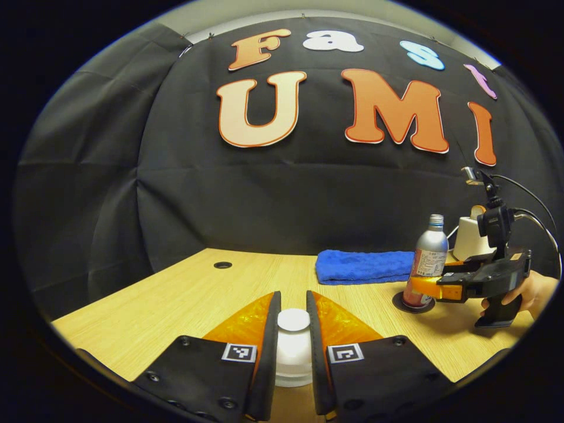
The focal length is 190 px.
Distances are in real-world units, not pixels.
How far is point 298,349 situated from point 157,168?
0.760 metres

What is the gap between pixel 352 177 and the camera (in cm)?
52.2

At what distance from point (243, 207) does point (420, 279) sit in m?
0.543

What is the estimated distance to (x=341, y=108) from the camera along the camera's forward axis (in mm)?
479

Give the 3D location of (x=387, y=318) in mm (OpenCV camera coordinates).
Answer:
(181, 212, 238)

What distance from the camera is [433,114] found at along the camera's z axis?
38.9 centimetres

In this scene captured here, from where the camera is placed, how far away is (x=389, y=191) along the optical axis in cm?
50.3

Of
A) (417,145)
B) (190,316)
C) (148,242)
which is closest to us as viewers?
(190,316)

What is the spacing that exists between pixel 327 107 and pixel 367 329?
0.611m

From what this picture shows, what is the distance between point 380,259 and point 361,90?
0.595 metres

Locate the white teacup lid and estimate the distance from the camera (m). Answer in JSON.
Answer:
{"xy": [294, 343], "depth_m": 0.078}

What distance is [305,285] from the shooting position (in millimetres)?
413

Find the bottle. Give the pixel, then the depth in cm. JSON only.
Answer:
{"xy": [430, 253], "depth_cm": 22.6}

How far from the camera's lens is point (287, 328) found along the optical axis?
89mm

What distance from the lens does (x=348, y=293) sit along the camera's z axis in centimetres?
35.5

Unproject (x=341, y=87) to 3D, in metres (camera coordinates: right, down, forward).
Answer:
(0.183, -0.455, 0.459)

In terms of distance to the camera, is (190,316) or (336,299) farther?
(336,299)

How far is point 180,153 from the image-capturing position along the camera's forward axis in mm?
594

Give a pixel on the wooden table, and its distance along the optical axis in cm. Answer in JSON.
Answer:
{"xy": [177, 305], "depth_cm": 28.3}
